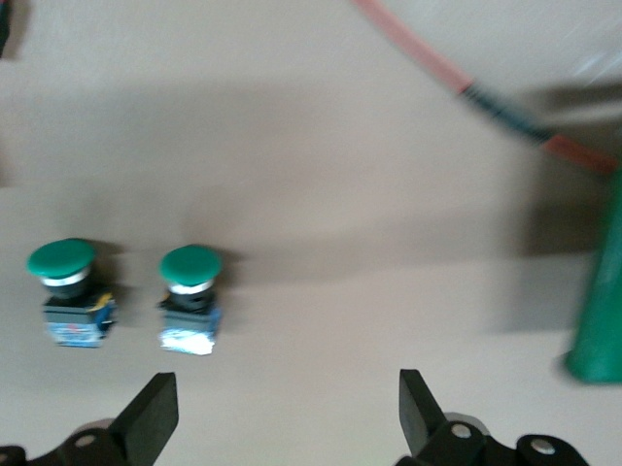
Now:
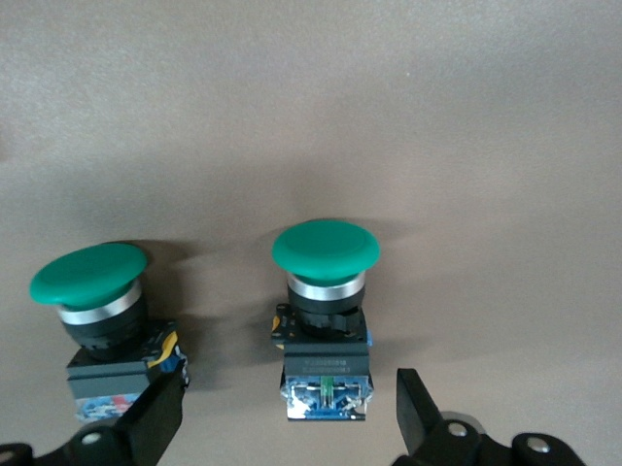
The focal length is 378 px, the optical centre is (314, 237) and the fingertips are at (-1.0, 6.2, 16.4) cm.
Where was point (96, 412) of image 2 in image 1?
[58, 330]
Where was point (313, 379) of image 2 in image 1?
[179, 331]
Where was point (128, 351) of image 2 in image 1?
[80, 301]
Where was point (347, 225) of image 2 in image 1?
[206, 253]
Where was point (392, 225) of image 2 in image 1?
[235, 254]
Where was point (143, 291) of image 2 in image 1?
[90, 269]
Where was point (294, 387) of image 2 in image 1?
[168, 334]
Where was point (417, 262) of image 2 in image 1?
[250, 275]
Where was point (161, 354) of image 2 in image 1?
[98, 305]
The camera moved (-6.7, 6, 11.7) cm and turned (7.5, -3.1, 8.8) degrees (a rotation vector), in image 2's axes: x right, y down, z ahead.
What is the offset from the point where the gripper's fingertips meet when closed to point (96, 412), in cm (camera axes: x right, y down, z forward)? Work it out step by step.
In image 1: (58, 330)
Lens distortion: small
Corrected for the turn = (58, 330) rotated by (-7.5, 3.1, -8.8) degrees = (96, 418)
Disparity in y = 418 - 412 = 6 px, too small to triangulate
Estimated depth ~ 14.9 cm
Right of the camera = (x - centre x) * depth / focal length = (96 - 314) * 14.9 / 378 = -8.6 cm
Down from the camera = (y - centre y) * depth / focal length = (412 - 237) * 14.9 / 378 = 6.9 cm
From the fingertips = (right, down, depth) - fingertips = (-8.6, 6.9, 14.9) - (-1.0, 6.2, 16.4) = (-7.6, 0.7, -1.5) cm
Between the fingers? no
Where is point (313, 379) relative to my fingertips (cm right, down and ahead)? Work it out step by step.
In image 1: (179, 331)
Lens distortion: small
Corrected for the turn = (179, 331) rotated by (-7.5, 3.1, -8.8) degrees = (216, 402)
Disparity in x = 216 - 313 = -97 px
Pixels from centre = 216 - 314 = -98 px
Depth = (focal length * move right - pixels from centre * move ahead) / disparity = (378 * (-6.7) - (-98) * 11.7) / (-97) = (-2532.6 - (-1146.6)) / (-97) = -1386 / (-97) = 14.3 cm
Right of the camera = (x - centre x) * depth / focal length = (313 - 314) * 14.3 / 378 = 0.0 cm
Down from the camera = (y - centre y) * depth / focal length = (379 - 237) * 14.3 / 378 = 5.4 cm
From the fingertips = (right, down, depth) - fingertips = (0.0, 5.4, 14.3) - (-1.0, 6.2, 16.4) = (1.0, -0.8, -2.1) cm
Between the fingers? maybe
